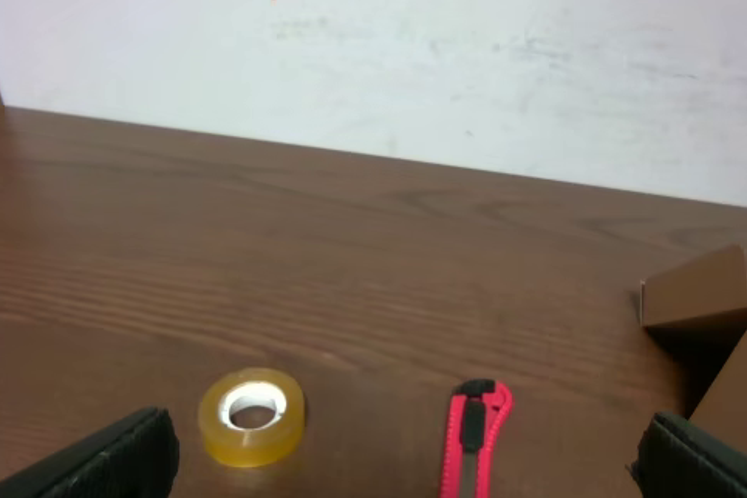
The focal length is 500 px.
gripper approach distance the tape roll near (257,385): 16 cm
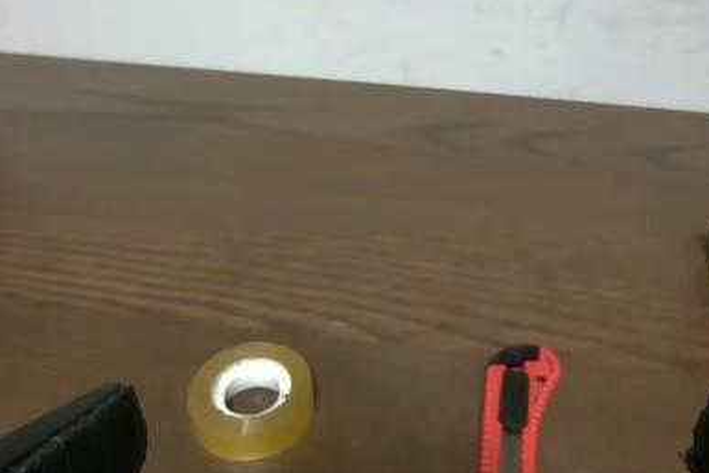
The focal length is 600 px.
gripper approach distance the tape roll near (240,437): 12 cm
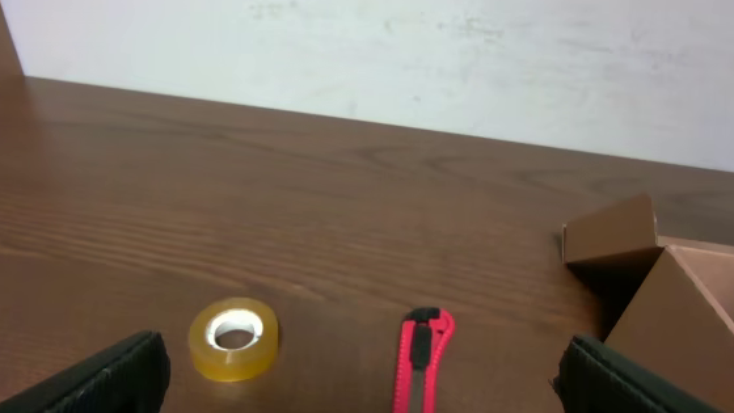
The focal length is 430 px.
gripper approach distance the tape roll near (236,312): 16 cm
